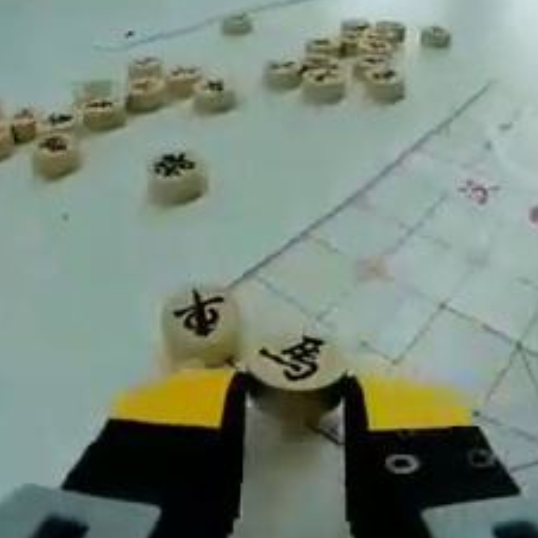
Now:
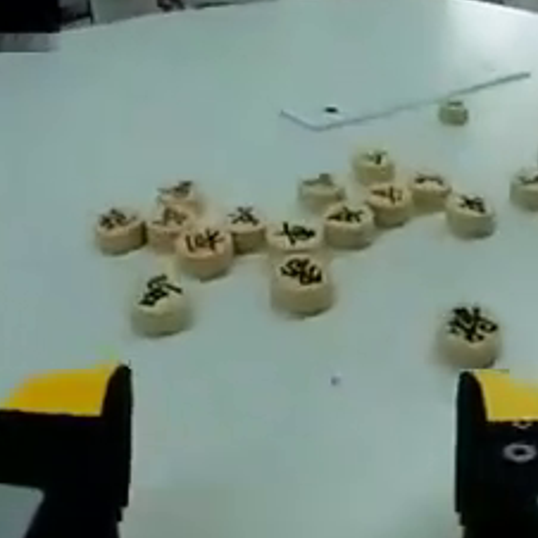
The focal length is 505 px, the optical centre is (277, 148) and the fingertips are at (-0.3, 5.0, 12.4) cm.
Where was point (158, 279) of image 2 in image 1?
out of view
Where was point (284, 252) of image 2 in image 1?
[46, 133]
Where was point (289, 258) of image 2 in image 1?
[47, 136]
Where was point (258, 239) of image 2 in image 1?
[31, 129]
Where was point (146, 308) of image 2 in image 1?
out of view
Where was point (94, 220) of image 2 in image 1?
out of view
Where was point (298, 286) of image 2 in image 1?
[50, 154]
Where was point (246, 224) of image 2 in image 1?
[23, 119]
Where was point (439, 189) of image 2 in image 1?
[190, 77]
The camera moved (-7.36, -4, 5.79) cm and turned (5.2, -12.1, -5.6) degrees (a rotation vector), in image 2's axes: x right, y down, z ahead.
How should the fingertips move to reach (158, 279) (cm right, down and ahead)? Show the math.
Same point in image 1: out of view, so can't triangulate
Depth by eye: about 20.3 cm
Right of the camera: about -5.0 cm
Down from the camera: about 5.5 cm
Offset = (right, down, depth) - fingertips = (-5.0, 5.5, 20.3) - (-0.3, 5.0, 12.4) = (-4.7, 0.5, 7.9) cm
Is that point where the fingertips would close? no
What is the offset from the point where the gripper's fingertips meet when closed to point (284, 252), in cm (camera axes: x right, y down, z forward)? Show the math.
Same point in image 1: (46, 133)
Lens distortion: too large to triangulate
Depth by eye: about 22.3 cm
Right of the camera = (x - centre x) * depth / focal length = (284 - 277) * 22.3 / 505 = 0.3 cm
Down from the camera = (y - centre y) * depth / focal length = (252 - 148) * 22.3 / 505 = 4.6 cm
Offset = (right, down, depth) - fingertips = (0.3, 4.6, 22.3) - (-0.3, 5.0, 12.4) = (0.6, -0.4, 9.9) cm
Is that point where the fingertips would close? no
